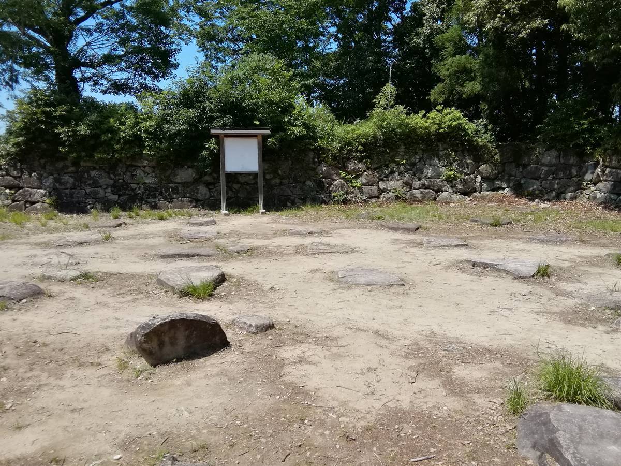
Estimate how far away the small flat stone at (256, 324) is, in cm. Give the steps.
Opposite edges: (232, 323), (274, 326)
Physical size ~ 37.2 cm
Apparent size = sqrt((274 - 232)**2 + (326 - 323)**2) = 42 px
Focal length ~ 470 px
Depth = focal length * physical size / apparent size = 470 * 37.2 / 42 = 416.3 cm
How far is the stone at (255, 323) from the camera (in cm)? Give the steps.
Opposite edges: (232, 324), (274, 324)
Physical size ~ 36.8 cm
Apparent size = 274 - 232 = 42 px
Depth = focal length * physical size / apparent size = 470 * 36.8 / 42 = 411.8 cm
